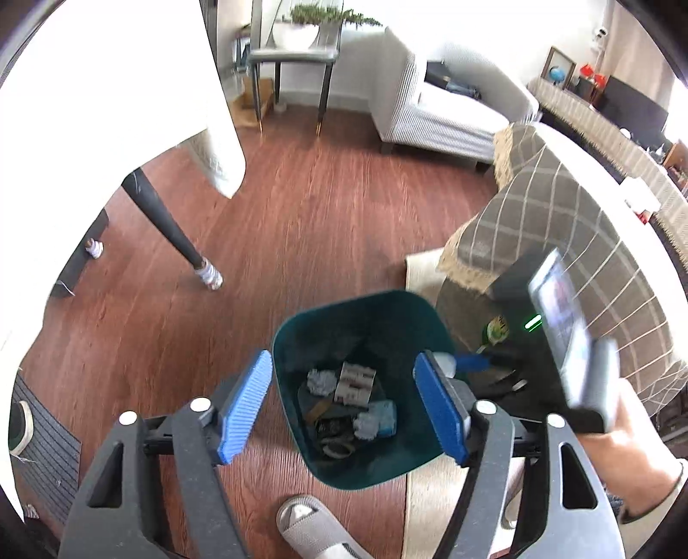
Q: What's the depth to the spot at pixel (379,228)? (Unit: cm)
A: 81.3 centimetres
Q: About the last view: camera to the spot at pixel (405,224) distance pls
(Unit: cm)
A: 84.2 centimetres
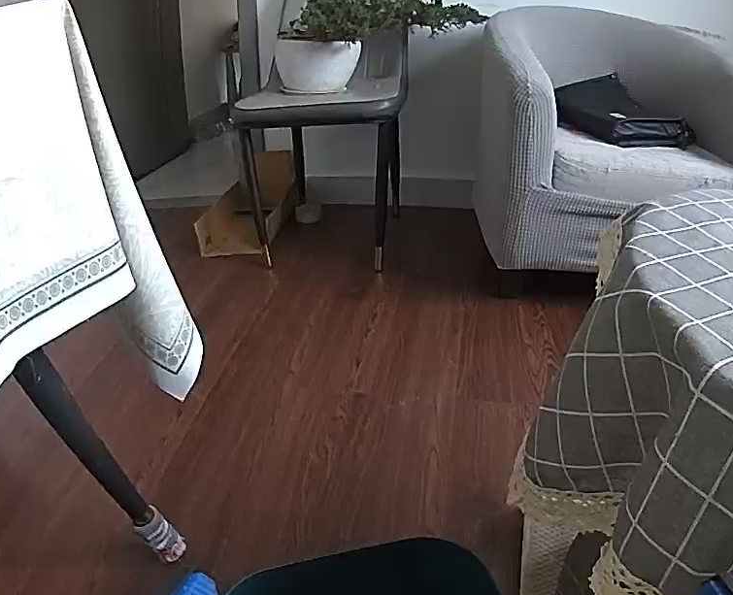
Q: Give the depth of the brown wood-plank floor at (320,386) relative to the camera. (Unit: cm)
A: 109.6 centimetres
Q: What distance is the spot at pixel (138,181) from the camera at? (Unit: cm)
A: 240.4 centimetres
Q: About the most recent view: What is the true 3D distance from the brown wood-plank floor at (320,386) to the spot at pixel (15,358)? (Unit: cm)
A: 70.8 centimetres
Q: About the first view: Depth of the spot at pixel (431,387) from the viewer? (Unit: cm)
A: 9.5 centimetres
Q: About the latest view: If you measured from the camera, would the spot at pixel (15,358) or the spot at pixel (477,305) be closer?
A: The spot at pixel (15,358)
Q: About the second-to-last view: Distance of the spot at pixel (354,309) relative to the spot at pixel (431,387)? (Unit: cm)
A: 26.4 centimetres
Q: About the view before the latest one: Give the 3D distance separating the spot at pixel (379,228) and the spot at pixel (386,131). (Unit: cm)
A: 48.1 centimetres
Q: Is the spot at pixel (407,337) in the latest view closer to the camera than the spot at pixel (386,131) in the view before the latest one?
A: No
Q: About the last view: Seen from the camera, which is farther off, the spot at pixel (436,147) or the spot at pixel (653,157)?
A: The spot at pixel (436,147)
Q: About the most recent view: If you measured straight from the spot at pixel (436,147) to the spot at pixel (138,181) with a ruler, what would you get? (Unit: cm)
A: 133.4 centimetres
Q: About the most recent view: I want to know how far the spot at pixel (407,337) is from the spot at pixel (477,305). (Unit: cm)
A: 20.2 centimetres
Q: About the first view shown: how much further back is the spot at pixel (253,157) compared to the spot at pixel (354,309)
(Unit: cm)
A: 61.3 centimetres
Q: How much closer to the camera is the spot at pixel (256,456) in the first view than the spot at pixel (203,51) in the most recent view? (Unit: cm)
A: 220.5 centimetres
